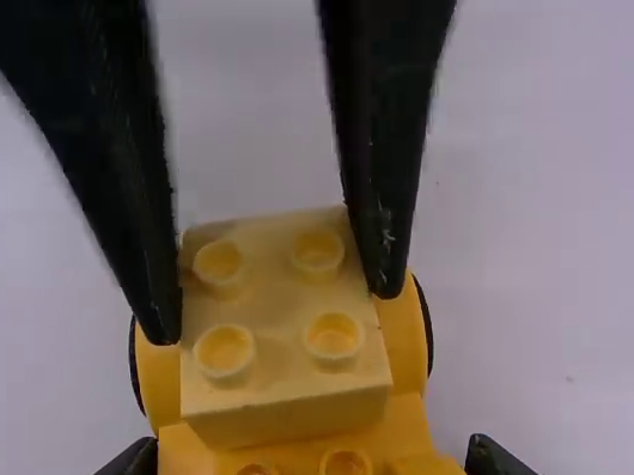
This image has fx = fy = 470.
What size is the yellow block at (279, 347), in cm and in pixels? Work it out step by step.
Real span ≈ 4.1 cm
Edge pixels: (262, 217), (292, 438)
Span in the image = √((292 − 262)² + (438 − 217)²) = 223 px
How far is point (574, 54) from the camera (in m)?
0.200
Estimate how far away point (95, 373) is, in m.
0.118
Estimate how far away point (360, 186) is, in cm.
7.4
